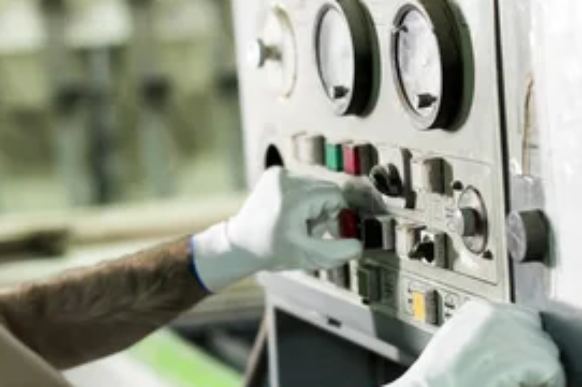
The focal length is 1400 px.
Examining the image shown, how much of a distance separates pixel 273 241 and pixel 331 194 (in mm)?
89

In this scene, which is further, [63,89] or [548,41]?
[63,89]

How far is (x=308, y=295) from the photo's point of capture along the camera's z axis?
4.82ft

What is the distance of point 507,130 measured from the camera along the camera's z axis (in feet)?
3.47

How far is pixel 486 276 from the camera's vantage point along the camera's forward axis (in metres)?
1.11

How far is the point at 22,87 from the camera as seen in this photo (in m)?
4.92

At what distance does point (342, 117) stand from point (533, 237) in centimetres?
34

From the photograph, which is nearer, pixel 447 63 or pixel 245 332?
pixel 447 63

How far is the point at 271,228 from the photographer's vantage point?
1396 mm

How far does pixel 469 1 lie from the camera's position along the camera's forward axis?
1088 mm

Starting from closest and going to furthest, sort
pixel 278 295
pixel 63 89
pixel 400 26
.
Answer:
pixel 400 26, pixel 278 295, pixel 63 89

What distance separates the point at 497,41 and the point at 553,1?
85 millimetres

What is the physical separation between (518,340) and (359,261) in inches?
11.7

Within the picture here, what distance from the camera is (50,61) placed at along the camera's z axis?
4.80 metres

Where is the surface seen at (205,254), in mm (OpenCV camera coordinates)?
(-97, 69, 1581)

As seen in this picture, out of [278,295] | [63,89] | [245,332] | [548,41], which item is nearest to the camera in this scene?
[548,41]

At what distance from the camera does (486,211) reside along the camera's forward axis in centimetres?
109

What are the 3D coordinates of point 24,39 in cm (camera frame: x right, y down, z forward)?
(-90, -52, 468)

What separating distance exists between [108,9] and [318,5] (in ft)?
11.7

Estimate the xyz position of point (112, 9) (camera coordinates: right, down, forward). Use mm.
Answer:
(-614, -633, 4797)

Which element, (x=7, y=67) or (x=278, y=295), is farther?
(x=7, y=67)

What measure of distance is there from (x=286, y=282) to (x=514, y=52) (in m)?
0.55

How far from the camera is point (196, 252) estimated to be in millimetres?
1593
